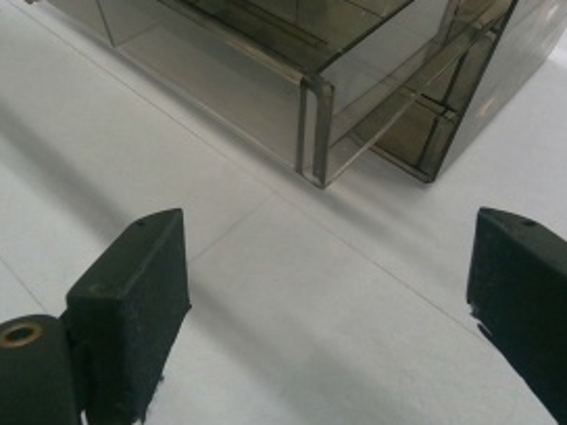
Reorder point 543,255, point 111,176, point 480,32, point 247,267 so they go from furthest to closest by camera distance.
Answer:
point 111,176 > point 247,267 > point 480,32 > point 543,255

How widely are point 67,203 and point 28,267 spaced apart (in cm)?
3.0

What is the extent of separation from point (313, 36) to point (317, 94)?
4.54 inches

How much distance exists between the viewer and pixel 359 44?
0.088m

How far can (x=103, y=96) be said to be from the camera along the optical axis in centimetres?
21.8

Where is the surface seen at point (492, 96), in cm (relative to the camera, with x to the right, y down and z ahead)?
(8.5, -4.7, 18.3)

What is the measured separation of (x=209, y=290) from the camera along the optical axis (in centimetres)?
15.9

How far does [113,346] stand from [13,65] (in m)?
0.222

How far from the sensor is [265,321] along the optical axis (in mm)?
152

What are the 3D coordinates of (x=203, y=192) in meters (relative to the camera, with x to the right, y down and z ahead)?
(-0.033, -0.008, 0.185)

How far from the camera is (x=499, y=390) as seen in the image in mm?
141

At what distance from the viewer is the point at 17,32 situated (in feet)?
0.815

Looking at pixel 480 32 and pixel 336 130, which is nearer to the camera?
pixel 336 130

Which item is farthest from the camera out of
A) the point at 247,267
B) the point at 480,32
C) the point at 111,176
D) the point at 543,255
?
the point at 111,176

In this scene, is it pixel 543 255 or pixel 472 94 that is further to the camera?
pixel 472 94

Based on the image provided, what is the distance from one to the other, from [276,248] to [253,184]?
3.3 cm

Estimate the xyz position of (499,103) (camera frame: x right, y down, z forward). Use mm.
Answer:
(98, -50, 204)

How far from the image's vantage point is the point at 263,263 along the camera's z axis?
166 millimetres

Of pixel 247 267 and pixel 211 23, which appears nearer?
pixel 211 23

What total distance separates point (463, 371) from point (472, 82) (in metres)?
0.095

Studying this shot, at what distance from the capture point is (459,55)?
134 millimetres

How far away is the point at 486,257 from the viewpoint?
91 mm

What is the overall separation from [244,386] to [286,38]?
0.143 metres
